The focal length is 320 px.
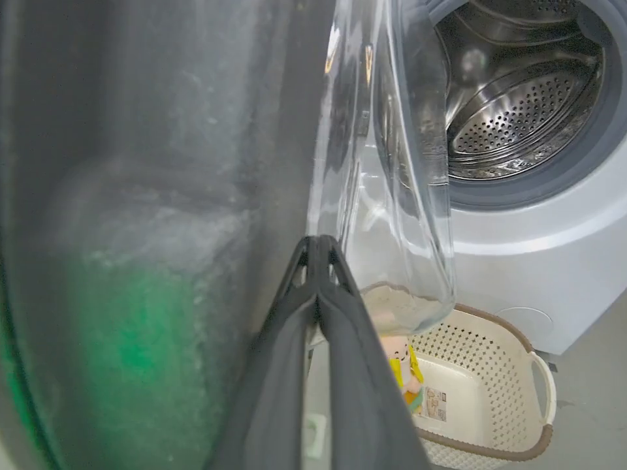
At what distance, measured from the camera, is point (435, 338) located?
62.4 cm

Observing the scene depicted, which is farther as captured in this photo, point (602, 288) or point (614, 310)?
point (614, 310)

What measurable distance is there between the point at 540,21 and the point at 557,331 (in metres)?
0.608

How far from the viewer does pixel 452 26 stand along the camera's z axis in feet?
2.068

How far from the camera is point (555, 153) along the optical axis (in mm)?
474

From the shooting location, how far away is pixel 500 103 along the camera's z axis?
703 mm

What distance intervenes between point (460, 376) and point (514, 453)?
23.0 centimetres

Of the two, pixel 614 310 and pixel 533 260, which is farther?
pixel 614 310

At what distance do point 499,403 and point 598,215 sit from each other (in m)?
0.356

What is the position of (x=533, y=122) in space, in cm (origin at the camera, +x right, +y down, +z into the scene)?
(49.4, -25.3, 68.2)

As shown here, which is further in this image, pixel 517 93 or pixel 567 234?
pixel 517 93

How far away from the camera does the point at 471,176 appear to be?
0.536 m

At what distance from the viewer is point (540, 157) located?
0.493 meters

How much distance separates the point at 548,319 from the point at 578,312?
0.051m

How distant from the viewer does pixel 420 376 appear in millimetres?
530

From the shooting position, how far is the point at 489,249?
0.543 metres

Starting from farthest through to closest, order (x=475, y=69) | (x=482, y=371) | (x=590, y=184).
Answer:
(x=475, y=69), (x=482, y=371), (x=590, y=184)

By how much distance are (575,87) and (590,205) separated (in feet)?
1.088

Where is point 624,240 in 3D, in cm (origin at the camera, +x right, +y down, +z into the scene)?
(47.0, 0.9, 44.9)

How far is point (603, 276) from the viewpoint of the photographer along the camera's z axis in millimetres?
496

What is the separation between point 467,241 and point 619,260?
22.8 cm

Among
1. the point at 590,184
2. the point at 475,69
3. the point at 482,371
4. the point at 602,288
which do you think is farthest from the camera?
the point at 475,69

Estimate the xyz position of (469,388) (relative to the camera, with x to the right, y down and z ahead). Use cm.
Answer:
(30.1, 29.8, 60.5)
